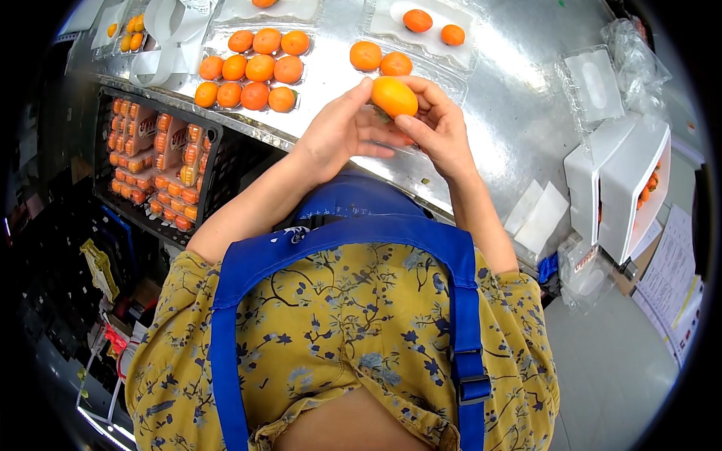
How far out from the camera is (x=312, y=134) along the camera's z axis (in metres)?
0.203

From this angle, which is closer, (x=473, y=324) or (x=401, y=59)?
(x=473, y=324)

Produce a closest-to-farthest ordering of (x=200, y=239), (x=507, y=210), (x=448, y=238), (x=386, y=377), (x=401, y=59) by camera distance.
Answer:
(x=386, y=377) → (x=448, y=238) → (x=200, y=239) → (x=401, y=59) → (x=507, y=210)

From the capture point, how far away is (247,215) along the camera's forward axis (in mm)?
229

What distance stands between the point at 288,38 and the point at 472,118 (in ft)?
1.218

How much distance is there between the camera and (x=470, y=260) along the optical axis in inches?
7.35

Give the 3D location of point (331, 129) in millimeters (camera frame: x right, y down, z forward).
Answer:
(-23, -86, 199)

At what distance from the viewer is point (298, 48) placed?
0.296 metres

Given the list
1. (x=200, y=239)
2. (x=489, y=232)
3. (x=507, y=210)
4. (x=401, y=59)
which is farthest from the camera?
(x=507, y=210)

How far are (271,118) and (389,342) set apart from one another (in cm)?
41.0

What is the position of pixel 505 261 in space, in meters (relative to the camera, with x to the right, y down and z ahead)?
(0.204, 0.052, 0.270)

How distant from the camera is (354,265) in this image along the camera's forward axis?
19.6 cm

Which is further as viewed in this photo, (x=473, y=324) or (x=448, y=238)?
(x=448, y=238)

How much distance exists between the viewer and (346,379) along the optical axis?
13.6 cm

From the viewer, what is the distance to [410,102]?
192mm

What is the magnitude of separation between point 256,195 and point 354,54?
10.67 inches

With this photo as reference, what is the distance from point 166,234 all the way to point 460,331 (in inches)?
25.36

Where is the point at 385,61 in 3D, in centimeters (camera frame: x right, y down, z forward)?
(4.5, -26.1, 30.5)

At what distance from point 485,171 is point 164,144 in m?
0.745

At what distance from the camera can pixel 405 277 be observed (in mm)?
178

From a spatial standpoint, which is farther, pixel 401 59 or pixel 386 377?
pixel 401 59

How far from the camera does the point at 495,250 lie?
267mm

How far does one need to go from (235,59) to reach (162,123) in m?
0.239
